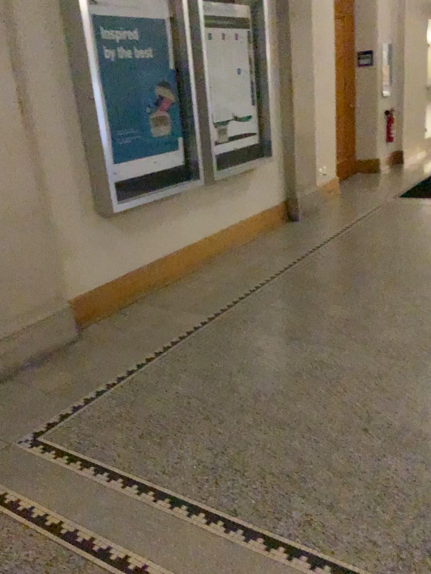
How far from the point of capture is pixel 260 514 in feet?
6.50

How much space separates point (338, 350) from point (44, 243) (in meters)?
1.86

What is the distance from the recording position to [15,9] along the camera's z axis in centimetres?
306

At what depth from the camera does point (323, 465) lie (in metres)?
2.21

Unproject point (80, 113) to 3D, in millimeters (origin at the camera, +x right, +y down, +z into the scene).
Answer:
(-865, -1115, 3533)

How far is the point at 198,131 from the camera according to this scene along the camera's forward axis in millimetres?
4491

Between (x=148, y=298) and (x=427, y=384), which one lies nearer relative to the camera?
(x=427, y=384)

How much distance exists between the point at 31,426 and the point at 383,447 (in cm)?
162

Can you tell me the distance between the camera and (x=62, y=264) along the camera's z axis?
3580mm

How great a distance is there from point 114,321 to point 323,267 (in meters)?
1.76

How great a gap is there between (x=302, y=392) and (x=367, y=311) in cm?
107

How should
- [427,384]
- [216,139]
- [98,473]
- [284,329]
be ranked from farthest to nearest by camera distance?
[216,139], [284,329], [427,384], [98,473]

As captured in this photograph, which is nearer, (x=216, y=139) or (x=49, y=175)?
(x=49, y=175)

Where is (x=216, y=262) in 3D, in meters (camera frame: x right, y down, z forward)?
(0.01, -0.22, 4.90)

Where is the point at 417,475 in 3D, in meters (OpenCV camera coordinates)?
(0.76, 0.72, 2.10)

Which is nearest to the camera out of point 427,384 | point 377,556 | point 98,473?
point 377,556

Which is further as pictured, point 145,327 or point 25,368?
point 145,327

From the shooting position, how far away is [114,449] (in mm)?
2413

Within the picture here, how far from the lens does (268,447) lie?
2.35 meters

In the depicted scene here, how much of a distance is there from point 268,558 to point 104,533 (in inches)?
23.5

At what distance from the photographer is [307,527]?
74.9 inches

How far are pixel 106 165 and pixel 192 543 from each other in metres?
2.55

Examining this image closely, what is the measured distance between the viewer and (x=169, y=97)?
13.8ft
